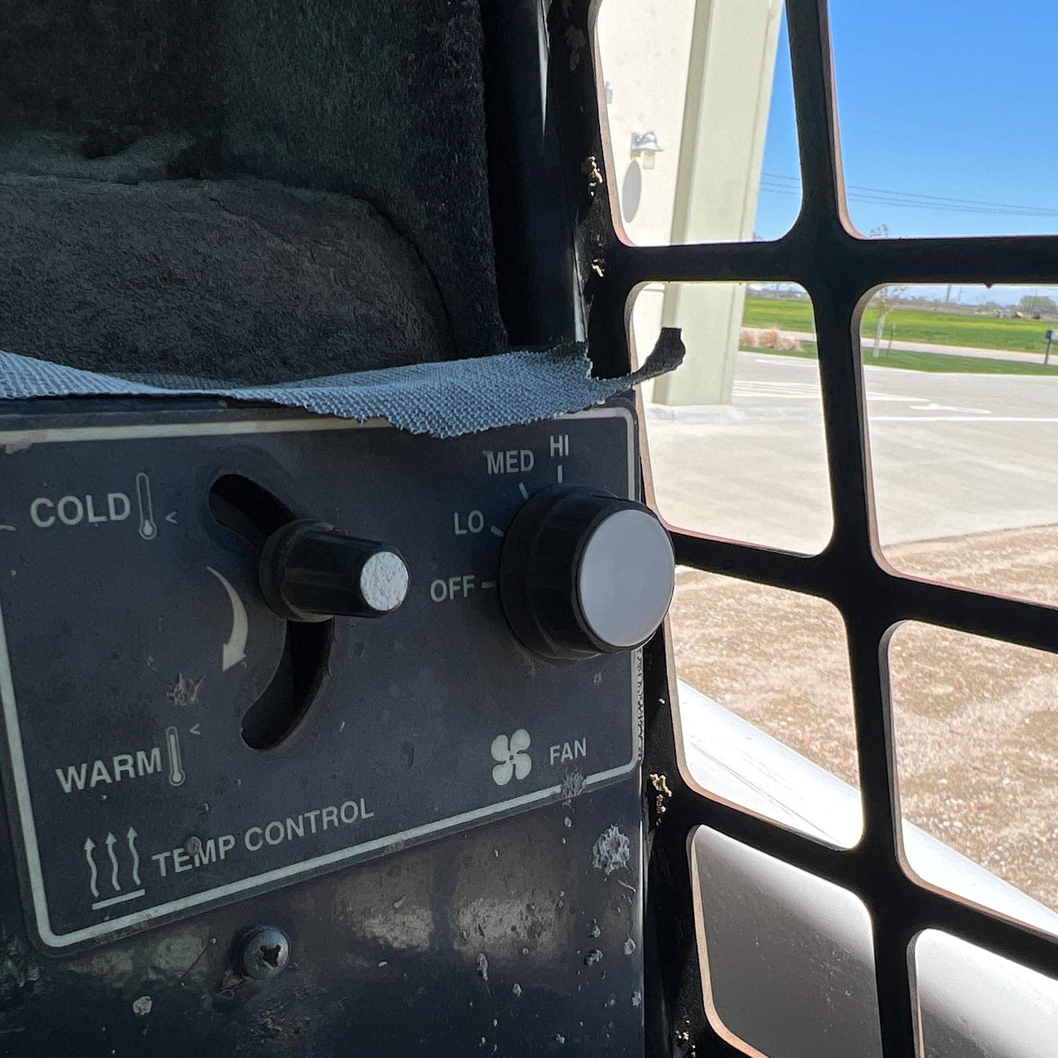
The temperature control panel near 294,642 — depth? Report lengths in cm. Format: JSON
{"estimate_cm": 30.4}
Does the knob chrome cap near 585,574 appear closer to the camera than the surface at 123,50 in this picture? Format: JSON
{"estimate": true}
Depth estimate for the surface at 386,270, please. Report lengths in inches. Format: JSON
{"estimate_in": 15.6}
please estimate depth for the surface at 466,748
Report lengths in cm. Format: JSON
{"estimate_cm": 32.9}
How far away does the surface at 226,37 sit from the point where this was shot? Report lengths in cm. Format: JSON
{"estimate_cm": 43.8}
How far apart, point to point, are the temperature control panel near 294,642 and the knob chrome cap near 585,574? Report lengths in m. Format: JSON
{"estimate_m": 0.056}
